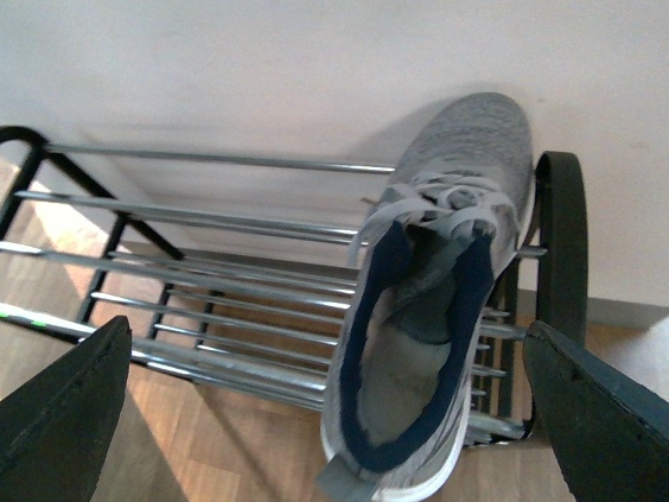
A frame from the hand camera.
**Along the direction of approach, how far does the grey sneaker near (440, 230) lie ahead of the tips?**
Something like 142 mm.

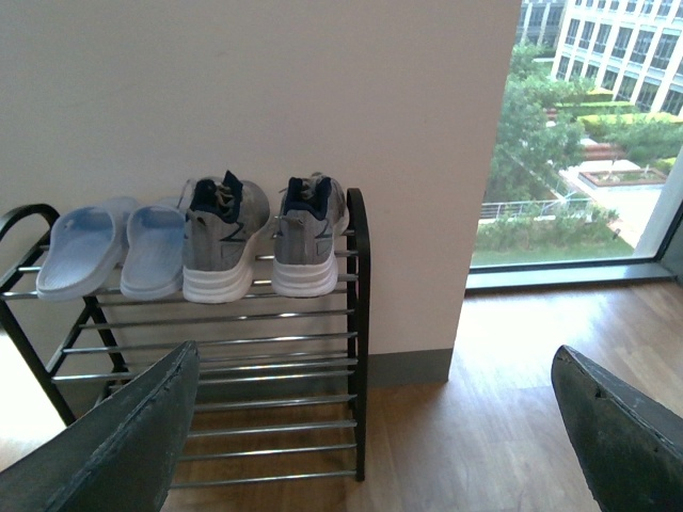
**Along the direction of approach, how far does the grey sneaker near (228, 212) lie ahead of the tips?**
Something like 399 mm.

